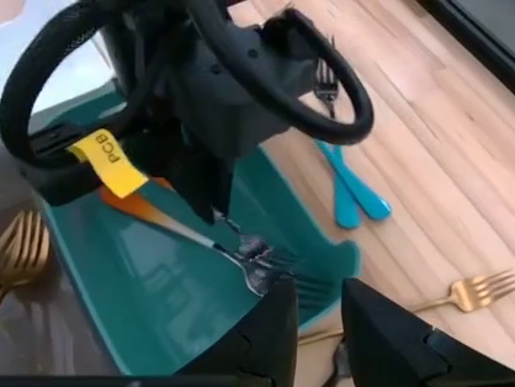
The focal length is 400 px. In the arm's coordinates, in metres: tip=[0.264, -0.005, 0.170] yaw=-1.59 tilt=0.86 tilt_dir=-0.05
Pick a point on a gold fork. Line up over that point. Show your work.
Gold fork: pixel (474, 293)
Spot straight below the gripper: (292, 380)
Gap right in the picture ~ 0.142 m
Gap up in the picture ~ 0.064 m
Picture right, in the arm's axes = (cos(yaw), sin(yaw)) = (cos(-1.59), sin(-1.59)) = (-0.019, -1.000)
Picture up, in the arm's axes = (-sin(yaw), cos(yaw)) = (1.000, -0.019)
Move = gap right * picture right + gap up * picture up = 0.142 * (-0.019, -1.000) + 0.064 * (1.000, -0.019) = (0.061, -0.143) m
Target = tip + move = (0.264, -0.005) + (0.061, -0.143) = (0.325, -0.148) m
Length of the move = sqrt(0.061**2 + (-0.143)**2) = 0.155 m
Lined up before moving (within 0.02 m)? 0.155 >= 0.02, so no
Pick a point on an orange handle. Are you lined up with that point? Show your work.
Orange handle: pixel (145, 205)
Spot straight below the gripper: (292, 380)
Gap right in the picture ~ -0.116 m
Gap up in the picture ~ 0.127 m
Picture right, in the arm's axes = (cos(yaw), sin(yaw)) = (cos(-1.59), sin(-1.59)) = (-0.019, -1.000)
Picture up, in the arm's axes = (-sin(yaw), cos(yaw)) = (1.000, -0.019)
Move = gap right * picture right + gap up * picture up = -0.116 * (-0.019, -1.000) + 0.127 * (1.000, -0.019) = (0.129, 0.114) m
Target = tip + move = (0.264, -0.005) + (0.129, 0.114) = (0.393, 0.109) m
Length of the move = sqrt(0.129**2 + 0.114**2) = 0.172 m
Lined up (within 0.02 m)? 0.172 >= 0.02, so no
